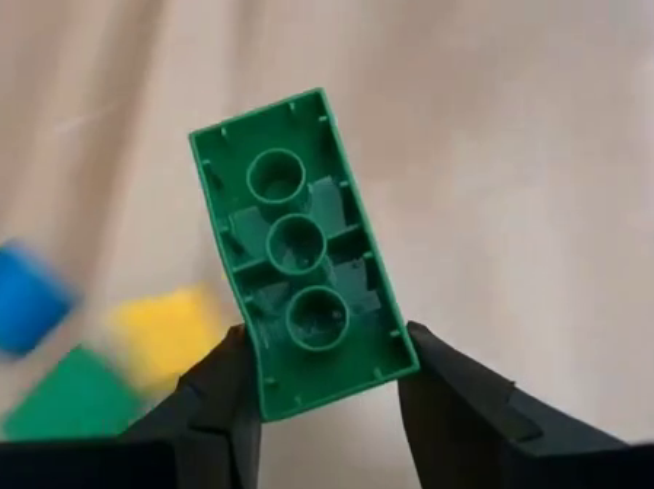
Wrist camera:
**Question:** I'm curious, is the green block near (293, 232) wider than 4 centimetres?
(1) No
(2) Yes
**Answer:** (1) No

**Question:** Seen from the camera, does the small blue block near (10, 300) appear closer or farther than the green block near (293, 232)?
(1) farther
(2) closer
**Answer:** (1) farther

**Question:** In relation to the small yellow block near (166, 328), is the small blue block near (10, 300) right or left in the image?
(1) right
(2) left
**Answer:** (2) left

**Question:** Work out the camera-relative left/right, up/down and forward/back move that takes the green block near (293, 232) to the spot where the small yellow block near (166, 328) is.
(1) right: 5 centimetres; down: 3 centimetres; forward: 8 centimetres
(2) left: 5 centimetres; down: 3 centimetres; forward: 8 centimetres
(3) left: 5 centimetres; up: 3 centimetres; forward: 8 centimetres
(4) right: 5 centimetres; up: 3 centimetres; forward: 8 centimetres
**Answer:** (2) left: 5 centimetres; down: 3 centimetres; forward: 8 centimetres

